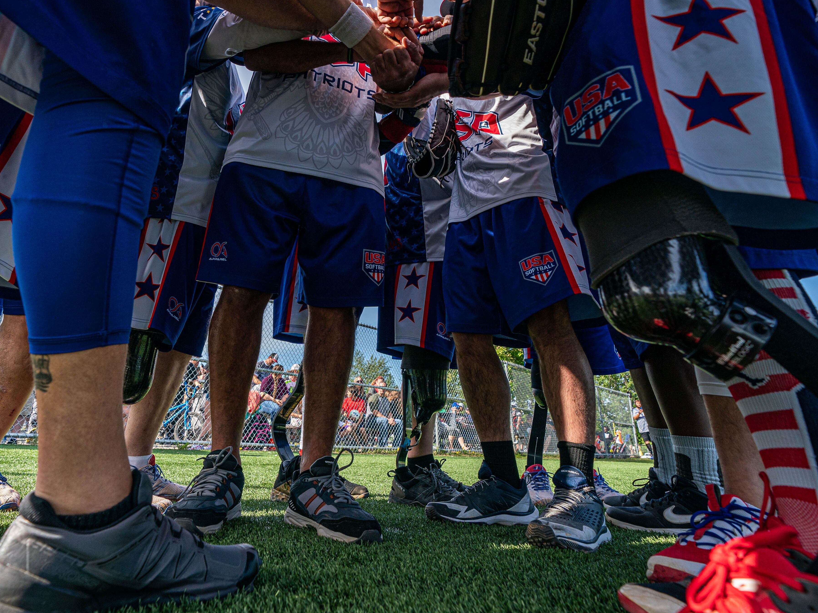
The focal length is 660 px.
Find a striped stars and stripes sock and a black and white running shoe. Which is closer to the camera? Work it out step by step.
Striped stars and stripes sock: pixel (792, 430), depth ≈ 70.6 cm
Black and white running shoe: pixel (486, 504), depth ≈ 152.8 cm
Depths: 70.6 < 152.8
Closer to the camera: striped stars and stripes sock
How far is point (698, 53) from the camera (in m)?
0.712
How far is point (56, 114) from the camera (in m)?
0.727
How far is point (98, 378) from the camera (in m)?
0.680
